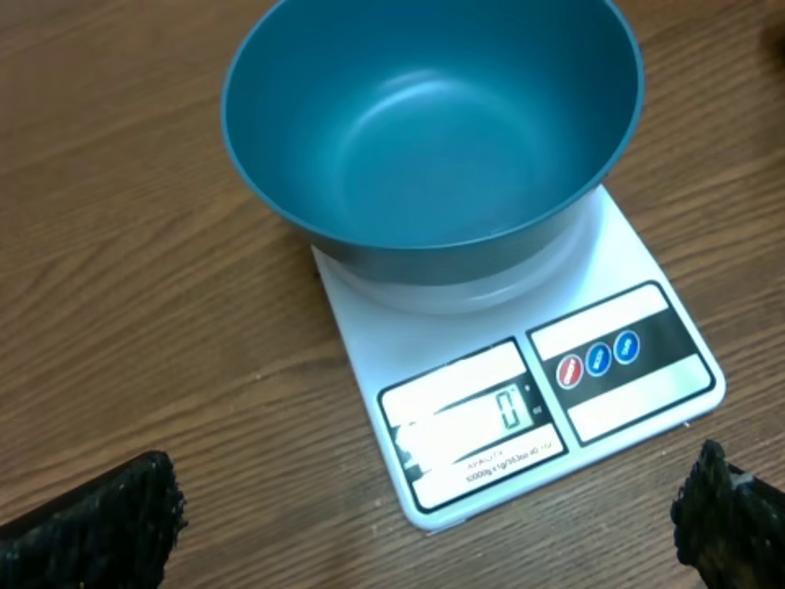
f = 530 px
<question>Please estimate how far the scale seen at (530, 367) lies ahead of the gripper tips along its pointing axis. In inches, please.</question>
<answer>5.1 inches</answer>
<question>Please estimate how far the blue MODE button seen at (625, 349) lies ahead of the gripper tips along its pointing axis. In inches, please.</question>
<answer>5.2 inches</answer>
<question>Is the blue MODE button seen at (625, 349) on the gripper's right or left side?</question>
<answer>Right</answer>
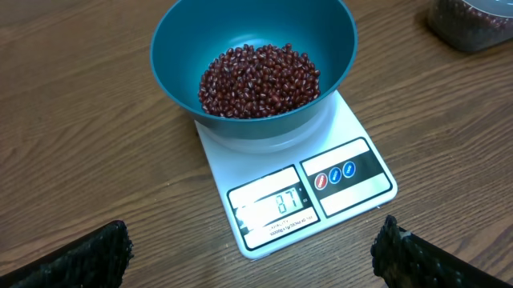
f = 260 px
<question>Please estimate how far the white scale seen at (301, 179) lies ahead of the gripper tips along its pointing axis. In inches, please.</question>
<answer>5.0 inches</answer>
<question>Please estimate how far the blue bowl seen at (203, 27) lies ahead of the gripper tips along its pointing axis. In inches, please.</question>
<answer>8.6 inches</answer>
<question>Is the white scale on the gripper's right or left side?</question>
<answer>Right</answer>
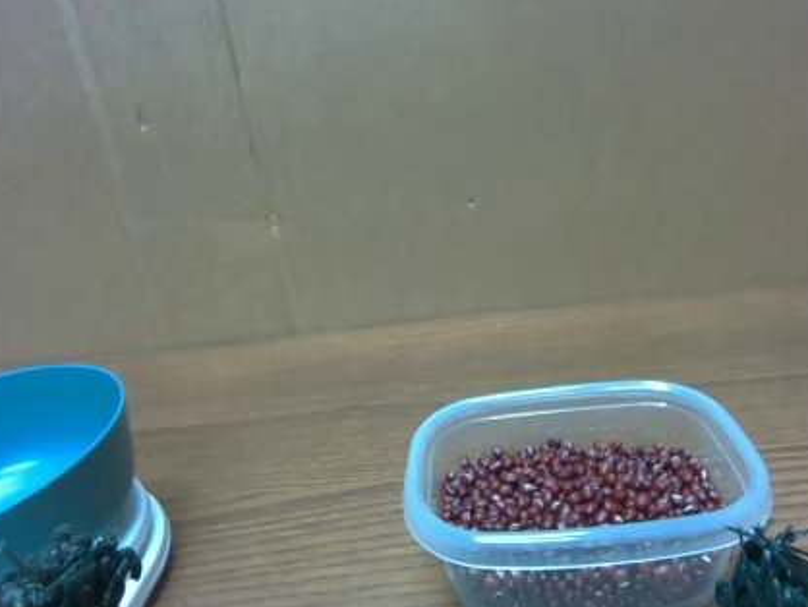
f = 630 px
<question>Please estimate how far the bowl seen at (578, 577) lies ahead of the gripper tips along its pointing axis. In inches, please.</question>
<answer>4.7 inches</answer>
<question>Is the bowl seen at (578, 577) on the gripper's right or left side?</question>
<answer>Right</answer>
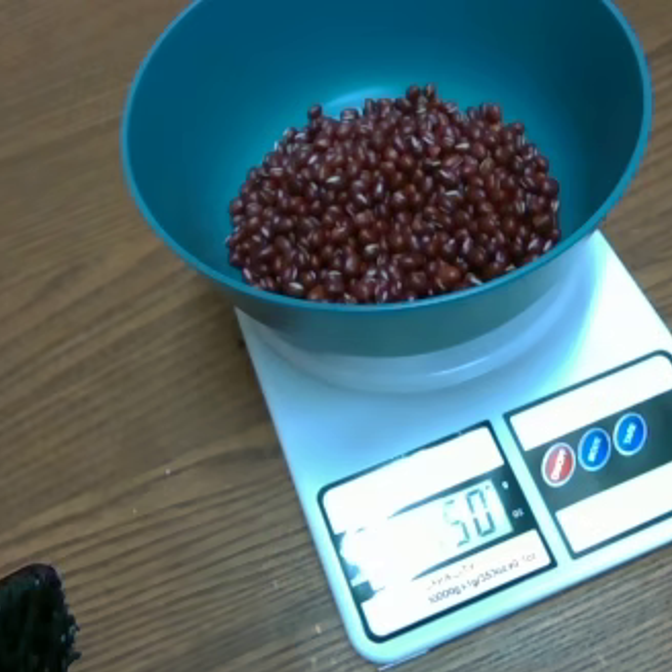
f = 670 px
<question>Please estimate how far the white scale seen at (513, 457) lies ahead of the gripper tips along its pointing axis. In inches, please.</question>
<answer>5.1 inches</answer>
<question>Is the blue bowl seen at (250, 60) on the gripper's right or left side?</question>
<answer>Left</answer>
